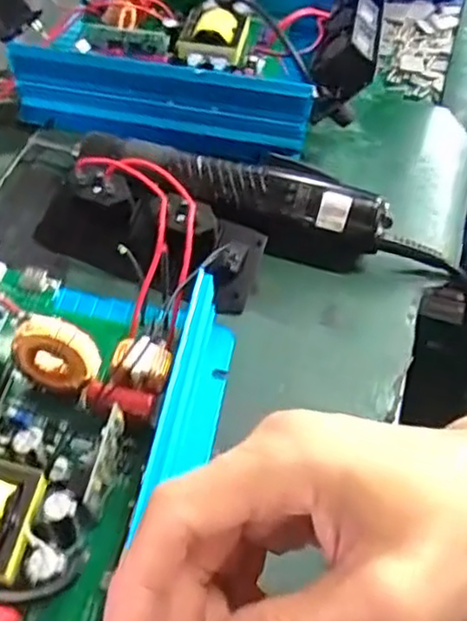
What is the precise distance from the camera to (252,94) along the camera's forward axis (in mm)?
427

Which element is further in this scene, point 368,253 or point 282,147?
point 282,147

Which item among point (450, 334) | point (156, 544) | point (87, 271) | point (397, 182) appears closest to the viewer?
point (156, 544)

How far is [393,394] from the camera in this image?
0.378 meters

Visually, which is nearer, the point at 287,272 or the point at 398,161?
the point at 287,272

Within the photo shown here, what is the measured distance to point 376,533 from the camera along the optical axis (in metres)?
0.206

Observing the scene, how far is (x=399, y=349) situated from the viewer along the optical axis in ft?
1.282

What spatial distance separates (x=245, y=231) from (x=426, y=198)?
0.449 feet

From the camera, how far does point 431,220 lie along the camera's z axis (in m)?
0.458

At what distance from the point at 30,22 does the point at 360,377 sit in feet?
1.165

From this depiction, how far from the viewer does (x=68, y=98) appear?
45.8cm

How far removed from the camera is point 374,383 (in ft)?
1.250

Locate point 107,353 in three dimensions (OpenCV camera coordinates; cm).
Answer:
(-7.0, 2.3, 36.3)

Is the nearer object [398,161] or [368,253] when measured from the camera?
[368,253]

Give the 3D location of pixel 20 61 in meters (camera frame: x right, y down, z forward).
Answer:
(-0.150, -0.176, 0.438)

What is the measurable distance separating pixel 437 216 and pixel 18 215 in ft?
0.925

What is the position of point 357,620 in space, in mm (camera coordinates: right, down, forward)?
(33, 85, 198)

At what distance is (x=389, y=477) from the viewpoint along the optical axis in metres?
0.210

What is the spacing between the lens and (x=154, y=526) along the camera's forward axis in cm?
19.6

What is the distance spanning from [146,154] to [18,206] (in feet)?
0.312

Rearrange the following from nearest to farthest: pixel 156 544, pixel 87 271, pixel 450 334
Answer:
pixel 156 544
pixel 87 271
pixel 450 334

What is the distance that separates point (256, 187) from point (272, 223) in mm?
25

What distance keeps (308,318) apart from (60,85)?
0.242 metres
